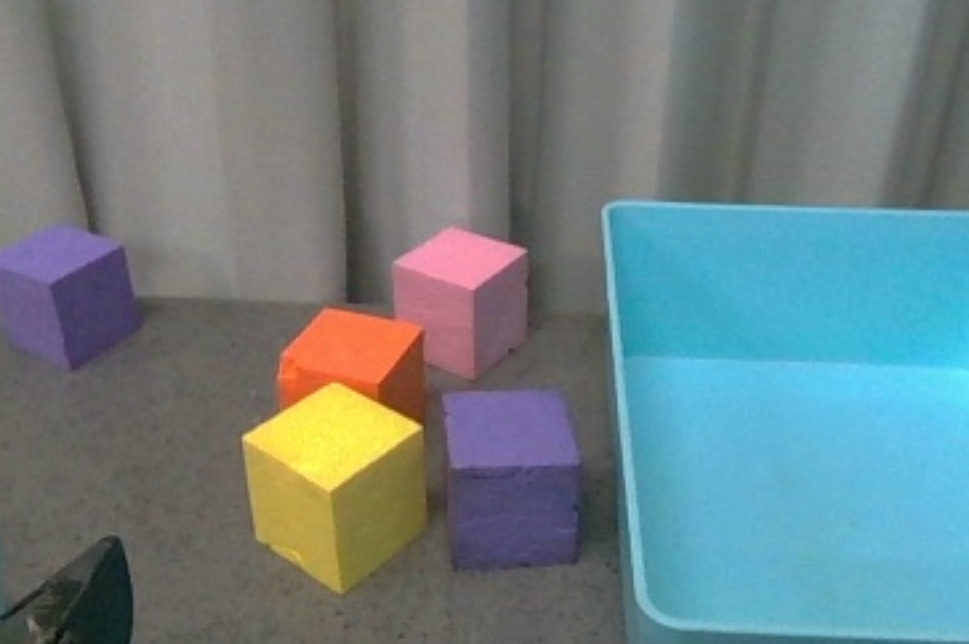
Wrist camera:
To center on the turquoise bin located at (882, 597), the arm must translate right.
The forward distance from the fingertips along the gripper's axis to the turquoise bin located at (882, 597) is 27 cm.
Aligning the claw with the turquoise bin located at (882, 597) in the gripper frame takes 18 cm right and 27 cm down.
